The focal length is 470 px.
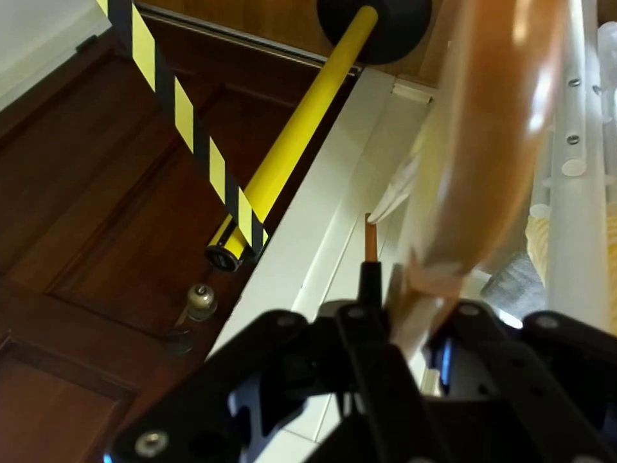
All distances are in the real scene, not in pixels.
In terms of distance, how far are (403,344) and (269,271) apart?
36.79 inches

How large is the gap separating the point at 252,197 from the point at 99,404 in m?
0.490

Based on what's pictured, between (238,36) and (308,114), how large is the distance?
29.43 inches

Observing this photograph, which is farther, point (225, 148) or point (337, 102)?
point (337, 102)

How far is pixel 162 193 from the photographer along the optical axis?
1224 mm

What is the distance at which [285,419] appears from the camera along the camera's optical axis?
120 mm

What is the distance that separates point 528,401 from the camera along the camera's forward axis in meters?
0.086

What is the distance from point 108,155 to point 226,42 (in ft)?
2.097

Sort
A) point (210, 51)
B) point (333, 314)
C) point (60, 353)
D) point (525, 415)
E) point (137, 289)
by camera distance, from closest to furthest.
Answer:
1. point (525, 415)
2. point (333, 314)
3. point (60, 353)
4. point (137, 289)
5. point (210, 51)

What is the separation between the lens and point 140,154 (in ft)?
4.277

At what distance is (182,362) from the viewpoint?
3.145 ft

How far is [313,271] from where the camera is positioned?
3.497 feet

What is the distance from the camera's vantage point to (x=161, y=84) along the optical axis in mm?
620

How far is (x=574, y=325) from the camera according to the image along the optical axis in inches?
4.66

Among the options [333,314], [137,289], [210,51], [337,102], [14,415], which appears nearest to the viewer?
[333,314]

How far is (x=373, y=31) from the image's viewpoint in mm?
1453

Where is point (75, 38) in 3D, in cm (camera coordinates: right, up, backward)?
(-76.6, 63.5, -156.1)

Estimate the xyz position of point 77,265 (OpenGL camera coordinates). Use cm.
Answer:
(-52.3, -7.7, -107.1)

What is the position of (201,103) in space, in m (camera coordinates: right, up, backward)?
(-0.330, 0.395, -1.459)

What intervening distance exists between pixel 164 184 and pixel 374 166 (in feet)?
1.862

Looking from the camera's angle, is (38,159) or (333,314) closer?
(333,314)

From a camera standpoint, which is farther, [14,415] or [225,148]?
[225,148]

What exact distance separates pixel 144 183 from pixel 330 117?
582 mm
